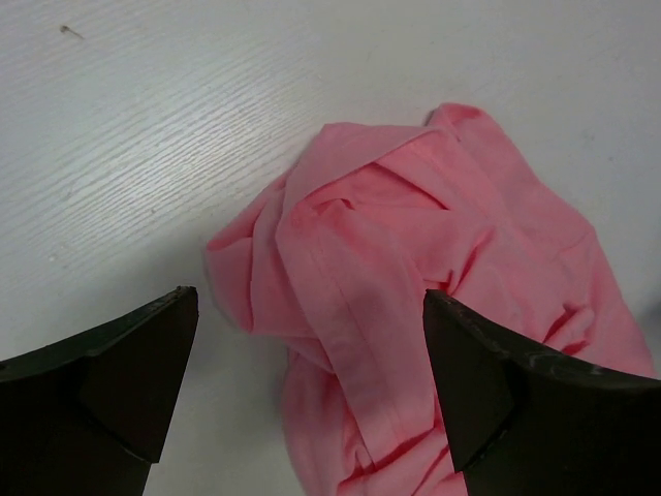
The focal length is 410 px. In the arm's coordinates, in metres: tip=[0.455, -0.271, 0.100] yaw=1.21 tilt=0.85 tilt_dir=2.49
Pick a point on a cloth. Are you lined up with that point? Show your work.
Cloth: pixel (386, 212)
Where the gripper would land if lowered straight down: (281, 278)
Offset right in the picture ≈ 0.059 m
Offset up in the picture ≈ 0.032 m
Picture right, in the arm's axes = (cos(yaw), sin(yaw)) = (cos(1.21), sin(1.21)) = (0.353, 0.936)
Picture up, in the arm's axes = (-sin(yaw), cos(yaw)) = (-0.936, 0.353)
Move = offset right × picture right + offset up × picture up = 0.059 × (0.353, 0.936) + 0.032 × (-0.936, 0.353) = (-0.009, 0.067) m
Goal = tip + move = (0.455, -0.271) + (-0.009, 0.067) = (0.446, -0.204) m
Distance to move = √((-0.009)² + 0.067²) = 0.068 m
Lined up (within 0.02 m)? 0.068 ≥ 0.02, so no
